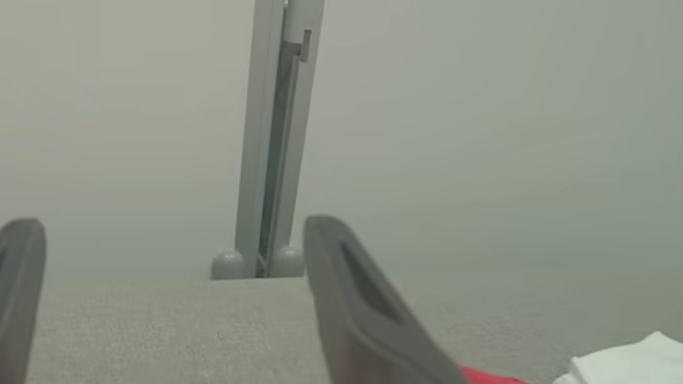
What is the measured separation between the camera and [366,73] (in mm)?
733

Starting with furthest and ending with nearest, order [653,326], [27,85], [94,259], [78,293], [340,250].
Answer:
[94,259], [27,85], [653,326], [78,293], [340,250]

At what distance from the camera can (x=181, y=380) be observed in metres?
0.346

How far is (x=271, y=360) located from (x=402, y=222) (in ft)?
1.517

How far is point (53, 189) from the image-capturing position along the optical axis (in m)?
0.653

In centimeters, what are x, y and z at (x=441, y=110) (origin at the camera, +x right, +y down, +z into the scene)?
(11.1, -9.3, 78.0)

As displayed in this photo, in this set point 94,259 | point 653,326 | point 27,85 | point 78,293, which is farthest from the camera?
point 94,259

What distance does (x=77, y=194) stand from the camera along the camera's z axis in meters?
0.665

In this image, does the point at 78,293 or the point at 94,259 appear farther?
the point at 94,259

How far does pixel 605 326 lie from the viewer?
0.499 m

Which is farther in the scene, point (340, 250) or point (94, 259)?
point (94, 259)

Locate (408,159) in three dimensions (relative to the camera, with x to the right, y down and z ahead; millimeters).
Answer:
(76, -38, 790)

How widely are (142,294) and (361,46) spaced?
1.314 feet

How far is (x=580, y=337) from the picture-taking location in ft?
1.564

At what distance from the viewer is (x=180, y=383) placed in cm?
34.3

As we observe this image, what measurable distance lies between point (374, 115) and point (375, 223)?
0.136 m

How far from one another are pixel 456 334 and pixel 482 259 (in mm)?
438

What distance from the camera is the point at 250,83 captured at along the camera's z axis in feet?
2.260

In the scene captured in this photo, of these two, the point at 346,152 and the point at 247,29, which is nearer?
the point at 247,29

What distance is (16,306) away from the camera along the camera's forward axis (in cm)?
8.0

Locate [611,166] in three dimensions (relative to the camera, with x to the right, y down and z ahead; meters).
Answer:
(0.322, -0.031, 0.880)

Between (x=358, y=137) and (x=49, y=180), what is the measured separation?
1.149ft

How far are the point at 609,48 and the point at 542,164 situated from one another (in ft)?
0.488
